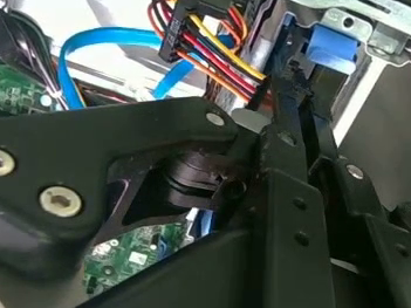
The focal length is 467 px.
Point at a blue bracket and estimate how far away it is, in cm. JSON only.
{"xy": [332, 47], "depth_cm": 15.7}
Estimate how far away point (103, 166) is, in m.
0.080
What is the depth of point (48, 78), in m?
0.244
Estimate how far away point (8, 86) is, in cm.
31.0
